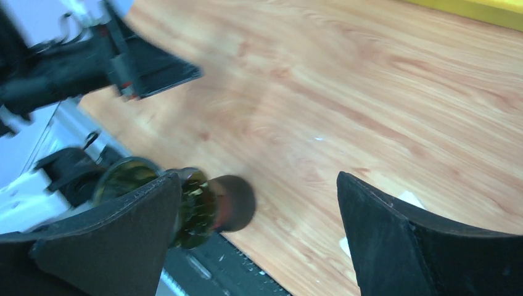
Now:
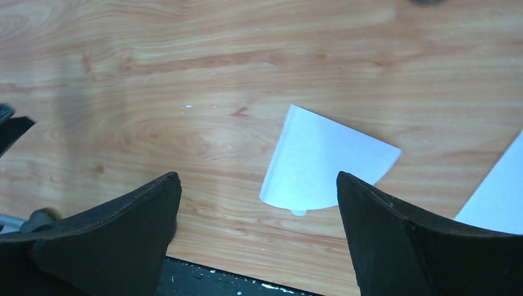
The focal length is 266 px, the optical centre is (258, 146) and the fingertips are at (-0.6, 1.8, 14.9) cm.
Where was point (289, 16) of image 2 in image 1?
[447, 127]
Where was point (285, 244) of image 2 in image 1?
[340, 289]
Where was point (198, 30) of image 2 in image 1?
[362, 88]
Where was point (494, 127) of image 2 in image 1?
out of view
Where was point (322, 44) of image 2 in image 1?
[462, 163]
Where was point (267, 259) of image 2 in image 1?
[316, 291]
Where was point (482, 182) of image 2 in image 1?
out of view
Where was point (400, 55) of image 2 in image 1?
out of view
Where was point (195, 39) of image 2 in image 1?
[355, 93]
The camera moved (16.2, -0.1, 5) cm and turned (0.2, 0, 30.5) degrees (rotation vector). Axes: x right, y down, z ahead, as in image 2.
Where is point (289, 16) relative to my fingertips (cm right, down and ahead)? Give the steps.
Match in image 1: (447, 127)
Lens distortion: small
With the camera's turn undone = (447, 127) rotated by (-0.2, 0, -30.5) degrees = (411, 35)
Parallax in x = 411 - 289 = 122 px
Pixels from centre = 411 - 258 = 153 px
Depth = (focal length · move right - pixels from centre · move ahead) / parallax = (266 · 16.2 - 153 · 5) / 122 = (4309.2 - 765) / 122 = 3544.2 / 122 = 29.1 cm
Right of the camera = (x - centre x) · depth / focal length = (289 - 258) · 29.1 / 266 = 3.4 cm
Down from the camera = (y - centre y) · depth / focal length = (16 - 146) · 29.1 / 266 = -14.2 cm
From the fingertips = (right, down, depth) - fingertips = (3.4, -14.2, 29.1) - (-0.6, 1.8, 14.9) = (4.0, -16.0, 14.2) cm
Between the fingers? no
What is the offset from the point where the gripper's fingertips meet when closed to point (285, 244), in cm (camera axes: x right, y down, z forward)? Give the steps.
Match in image 1: (340, 289)
Lens distortion: small
With the camera's turn undone = (340, 289) rotated by (-0.2, 0, -30.5) degrees = (402, 229)
Parallax in x = 402 - 285 = 117 px
Pixels from centre = 402 - 258 = 144 px
Depth = (focal length · move right - pixels from centre · move ahead) / parallax = (266 · 16.2 - 144 · 5) / 117 = (4309.2 - 720) / 117 = 3589.2 / 117 = 30.7 cm
Right of the camera = (x - centre x) · depth / focal length = (285 - 258) · 30.7 / 266 = 3.1 cm
Down from the camera = (y - centre y) · depth / focal length = (244 - 146) · 30.7 / 266 = 11.3 cm
From the fingertips = (right, down, depth) - fingertips = (3.1, 11.3, 30.7) - (-0.6, 1.8, 14.9) = (3.7, 9.5, 15.8) cm
Between the fingers? no
